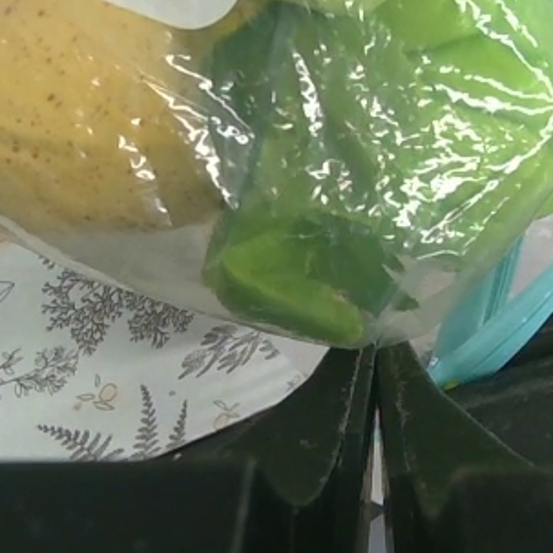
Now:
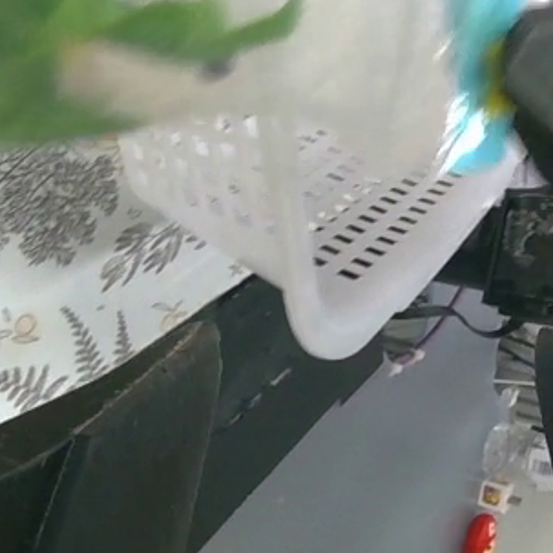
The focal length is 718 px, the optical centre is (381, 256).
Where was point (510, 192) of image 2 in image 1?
out of view
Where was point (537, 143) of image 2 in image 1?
moved
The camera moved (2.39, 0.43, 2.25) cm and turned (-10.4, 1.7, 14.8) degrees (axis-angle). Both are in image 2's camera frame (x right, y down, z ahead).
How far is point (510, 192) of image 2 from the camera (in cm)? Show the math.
Same point in image 1: out of view, so can't triangulate
Depth by eye ≈ 47.0 cm
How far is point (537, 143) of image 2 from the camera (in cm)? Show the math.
Same point in image 1: it moved, so can't triangulate
Depth by eye ≈ 16.4 cm
